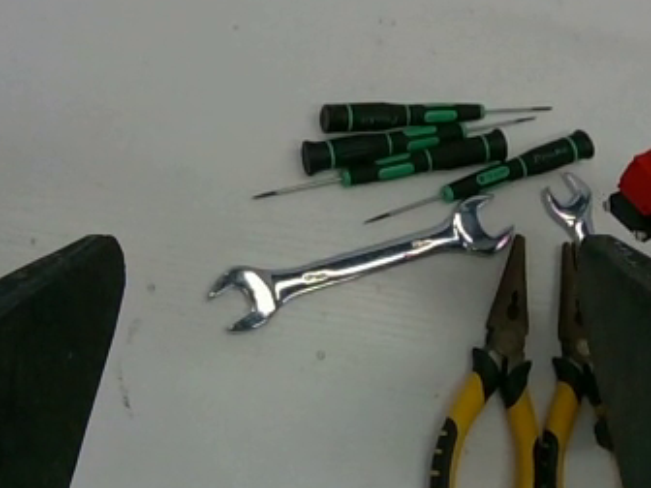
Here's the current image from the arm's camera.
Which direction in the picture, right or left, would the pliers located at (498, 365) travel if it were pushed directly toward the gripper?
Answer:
Left.
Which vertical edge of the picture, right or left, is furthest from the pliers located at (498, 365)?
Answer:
Left.
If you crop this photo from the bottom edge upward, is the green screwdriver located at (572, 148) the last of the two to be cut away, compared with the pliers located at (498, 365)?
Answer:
Yes.
